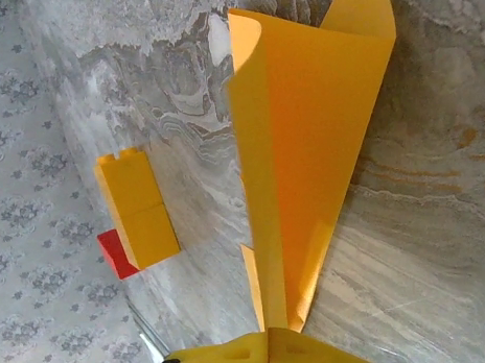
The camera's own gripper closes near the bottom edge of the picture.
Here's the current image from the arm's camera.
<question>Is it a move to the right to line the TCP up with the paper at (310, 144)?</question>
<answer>Yes.</answer>
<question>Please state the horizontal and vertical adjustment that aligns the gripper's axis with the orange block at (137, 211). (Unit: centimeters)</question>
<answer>9 cm to the left, 6 cm down.</answer>
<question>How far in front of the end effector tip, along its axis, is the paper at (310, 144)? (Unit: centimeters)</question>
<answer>Roughly 3 cm.</answer>
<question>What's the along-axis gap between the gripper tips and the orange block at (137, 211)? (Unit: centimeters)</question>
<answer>Roughly 18 cm.</answer>
